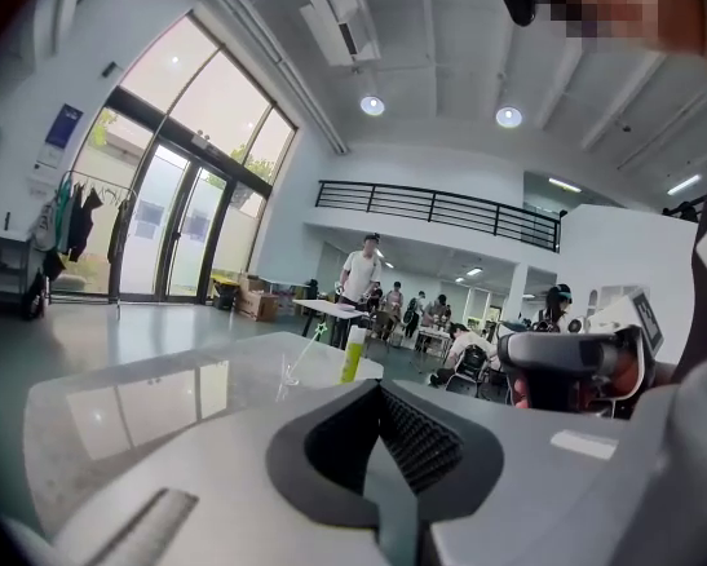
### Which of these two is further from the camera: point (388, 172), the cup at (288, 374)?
Point (388, 172)

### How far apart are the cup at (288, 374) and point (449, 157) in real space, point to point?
Around 5.42 m

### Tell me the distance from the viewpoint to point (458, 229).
Around 3.71 m

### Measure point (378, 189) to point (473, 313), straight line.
Around 5.52 m

